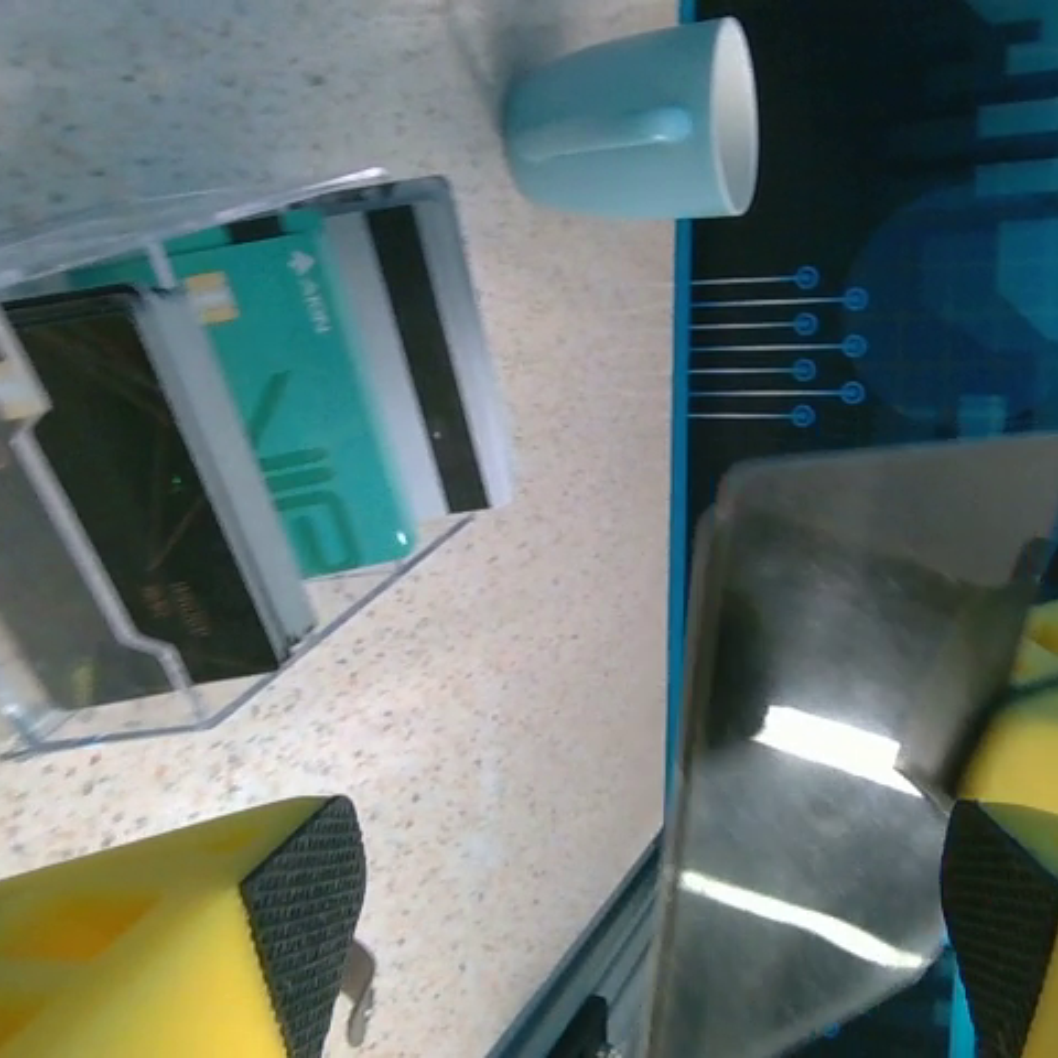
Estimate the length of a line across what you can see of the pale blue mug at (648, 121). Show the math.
True span ≈ 12.5 cm
Edge pixels: (501, 130), (756, 116)
Span in pixels = √((756 - 501)² + (130 - 116)²) = 255 px
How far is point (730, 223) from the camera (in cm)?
70.2
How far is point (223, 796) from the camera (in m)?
0.257
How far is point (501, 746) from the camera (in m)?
0.422
